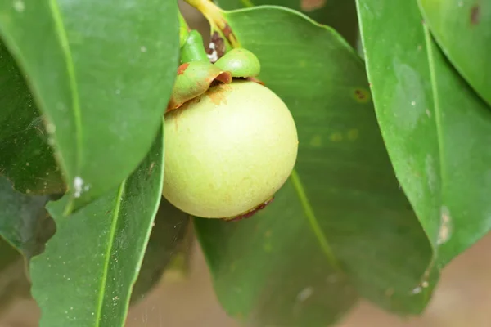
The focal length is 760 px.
### Hey, how wide's the unripe green mangosteen at column 228, row 150 in millimeters?
50

### What's the camera's distance to the unripe green mangosteen at column 228, row 150 in millimeters?
252

